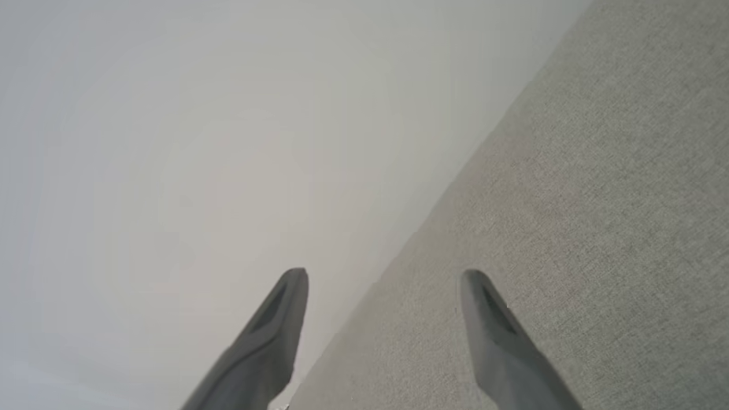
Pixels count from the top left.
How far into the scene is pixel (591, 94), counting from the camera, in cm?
26 centimeters

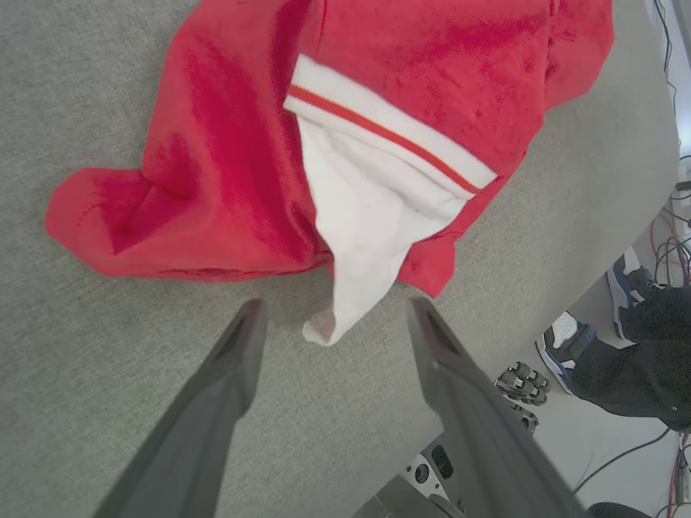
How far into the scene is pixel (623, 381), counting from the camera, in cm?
79 centimeters

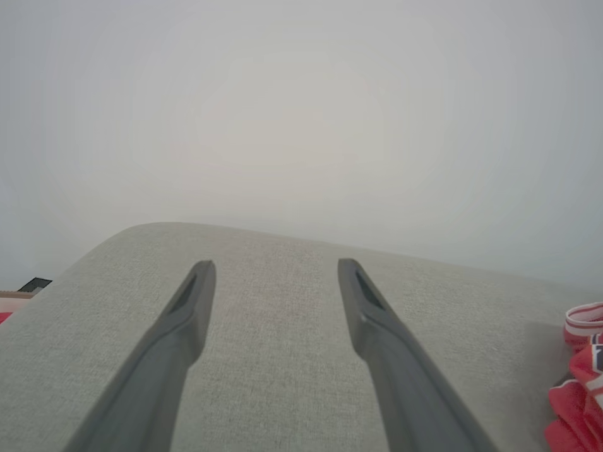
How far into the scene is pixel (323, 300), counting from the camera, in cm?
31 centimeters

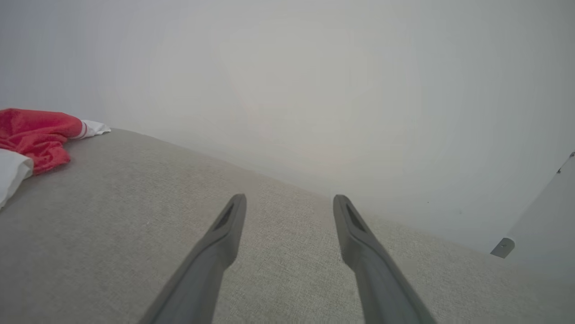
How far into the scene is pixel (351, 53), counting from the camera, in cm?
41 centimeters

